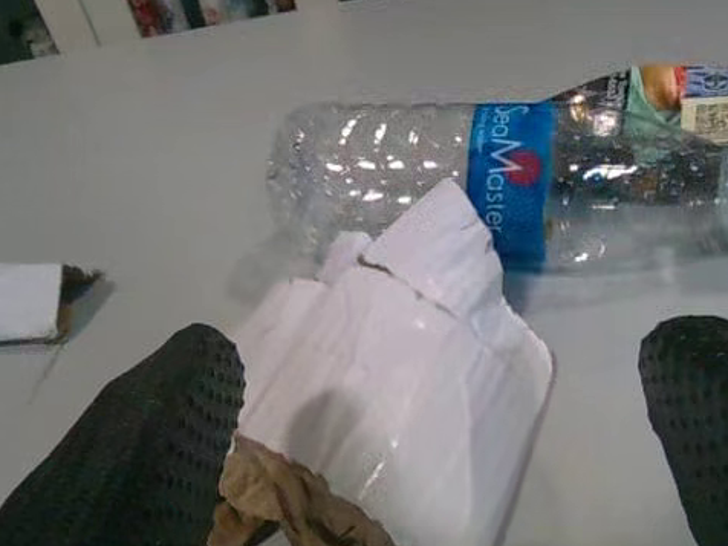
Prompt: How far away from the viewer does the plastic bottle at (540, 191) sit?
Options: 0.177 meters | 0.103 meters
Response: 0.177 meters

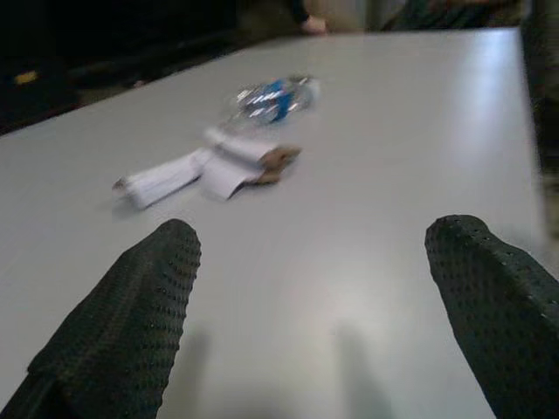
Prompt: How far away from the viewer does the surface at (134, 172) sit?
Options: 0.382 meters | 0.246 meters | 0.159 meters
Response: 0.382 meters

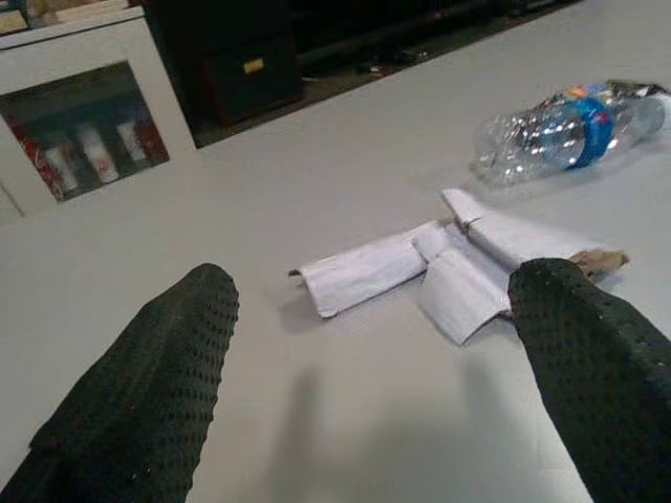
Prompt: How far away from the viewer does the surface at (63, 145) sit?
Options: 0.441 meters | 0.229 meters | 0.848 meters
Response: 0.848 meters

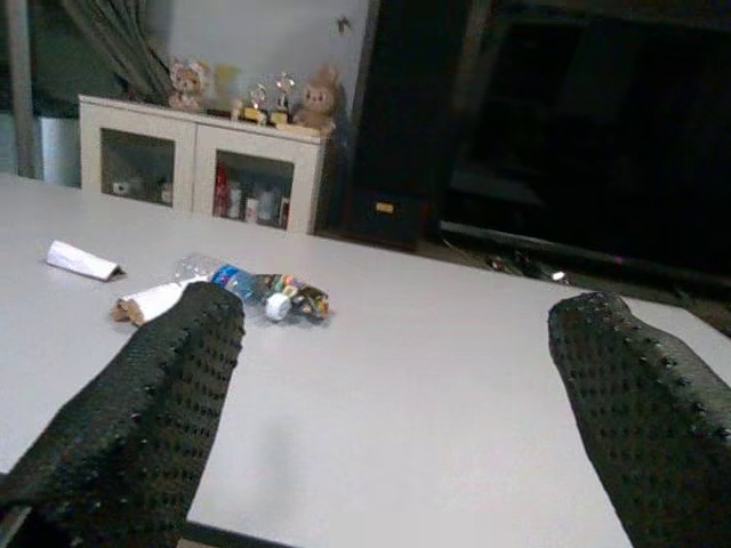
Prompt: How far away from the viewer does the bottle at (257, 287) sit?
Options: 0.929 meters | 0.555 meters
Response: 0.555 meters

